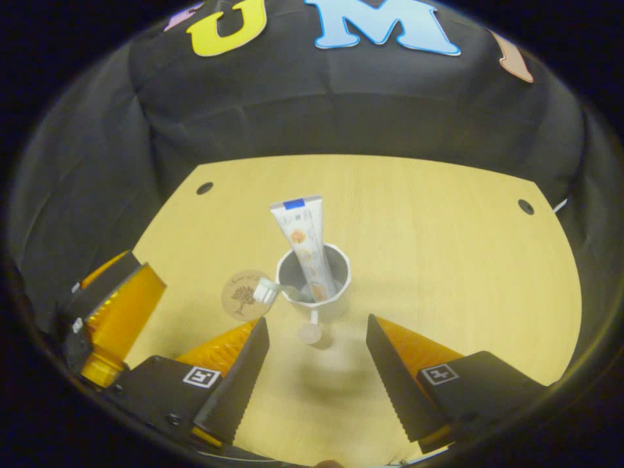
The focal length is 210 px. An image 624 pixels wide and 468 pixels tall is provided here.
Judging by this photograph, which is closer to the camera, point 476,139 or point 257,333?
point 257,333

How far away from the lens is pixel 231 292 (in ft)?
0.978

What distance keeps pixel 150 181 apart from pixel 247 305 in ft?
2.676

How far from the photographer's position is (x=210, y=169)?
2.026 feet

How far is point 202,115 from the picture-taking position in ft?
1.826

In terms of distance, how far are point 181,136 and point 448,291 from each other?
97.6 centimetres

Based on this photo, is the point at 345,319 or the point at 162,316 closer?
the point at 345,319

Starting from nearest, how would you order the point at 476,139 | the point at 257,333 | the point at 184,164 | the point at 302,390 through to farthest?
the point at 257,333, the point at 302,390, the point at 476,139, the point at 184,164

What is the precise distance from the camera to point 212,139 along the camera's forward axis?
642 mm

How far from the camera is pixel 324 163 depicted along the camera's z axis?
51.3cm

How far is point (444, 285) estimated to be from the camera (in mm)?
248

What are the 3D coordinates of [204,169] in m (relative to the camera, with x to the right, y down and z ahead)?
(-0.383, -0.262, 0.636)

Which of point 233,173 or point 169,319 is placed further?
point 233,173

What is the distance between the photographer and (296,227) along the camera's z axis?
18.2 cm

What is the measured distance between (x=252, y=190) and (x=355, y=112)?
356mm

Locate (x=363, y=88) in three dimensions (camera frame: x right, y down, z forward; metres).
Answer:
(0.122, -0.418, 0.390)

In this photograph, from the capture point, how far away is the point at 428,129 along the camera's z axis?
41.9cm

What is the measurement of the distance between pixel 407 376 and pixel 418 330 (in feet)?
0.616

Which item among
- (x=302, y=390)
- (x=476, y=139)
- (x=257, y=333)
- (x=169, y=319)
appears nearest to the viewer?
(x=257, y=333)

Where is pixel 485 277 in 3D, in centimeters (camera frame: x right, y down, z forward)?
(27.2, 7.6, 23.6)

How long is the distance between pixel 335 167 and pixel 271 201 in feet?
0.627

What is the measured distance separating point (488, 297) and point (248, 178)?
599mm

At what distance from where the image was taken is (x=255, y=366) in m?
0.101
